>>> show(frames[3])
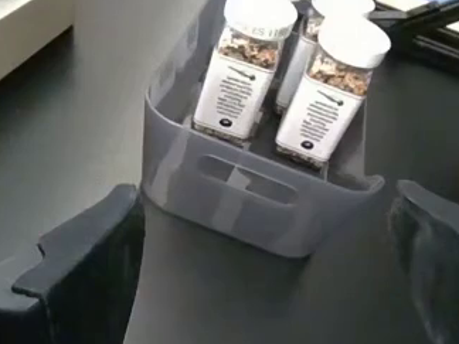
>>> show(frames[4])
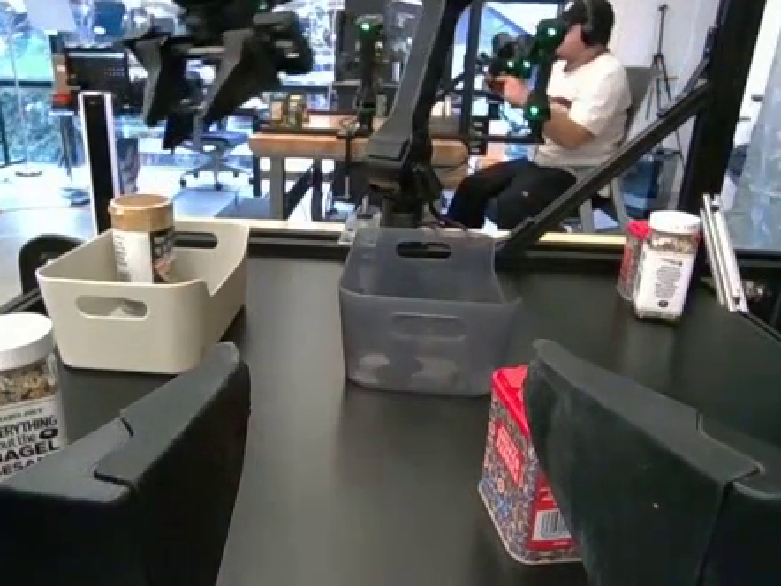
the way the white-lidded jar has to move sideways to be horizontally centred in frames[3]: left.
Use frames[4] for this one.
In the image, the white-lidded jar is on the left.
